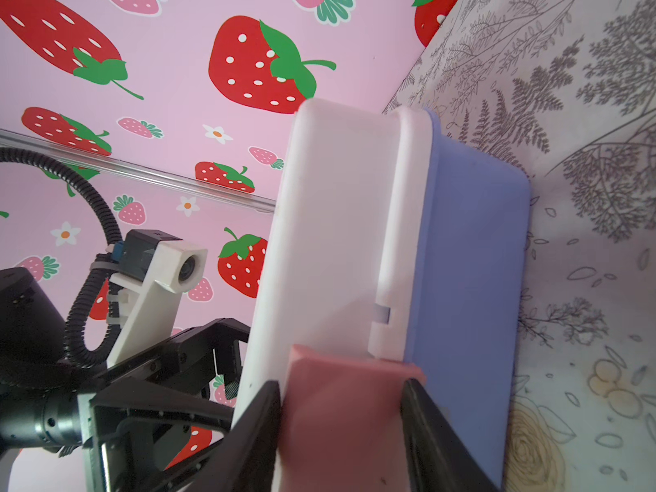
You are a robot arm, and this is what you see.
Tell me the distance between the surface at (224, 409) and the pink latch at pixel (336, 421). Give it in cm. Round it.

8

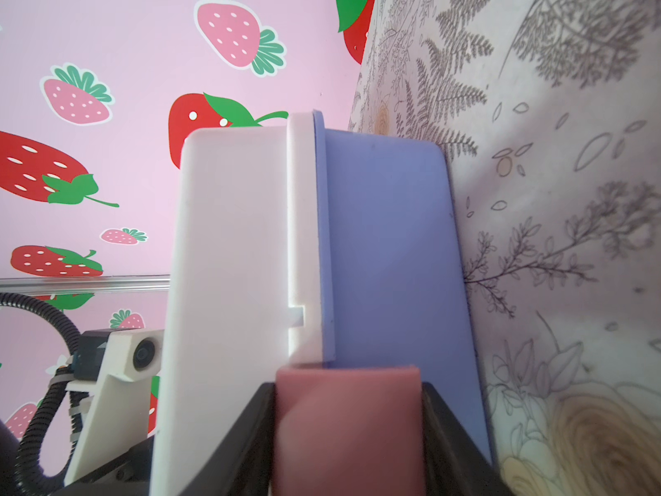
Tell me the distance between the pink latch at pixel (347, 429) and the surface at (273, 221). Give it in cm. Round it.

7

